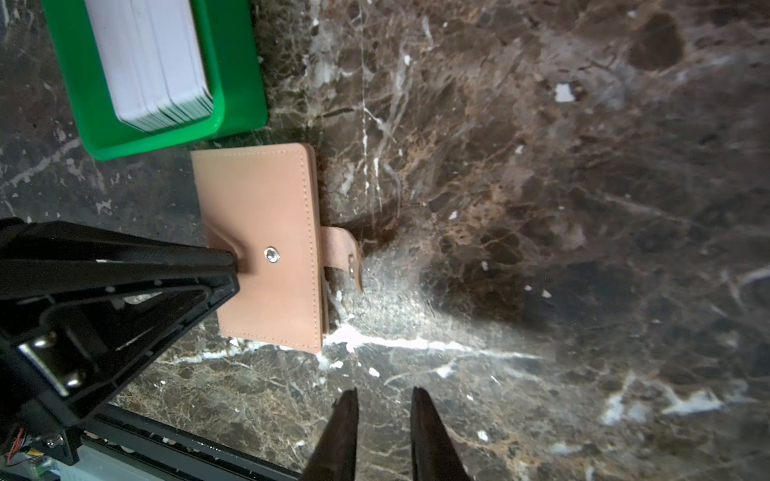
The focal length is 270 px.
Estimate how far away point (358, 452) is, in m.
0.177
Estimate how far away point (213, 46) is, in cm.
10.6
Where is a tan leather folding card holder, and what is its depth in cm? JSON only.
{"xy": [258, 184], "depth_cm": 14.4}
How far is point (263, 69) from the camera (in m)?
0.144
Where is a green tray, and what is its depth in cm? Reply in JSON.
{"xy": [110, 139], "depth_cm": 13.9}
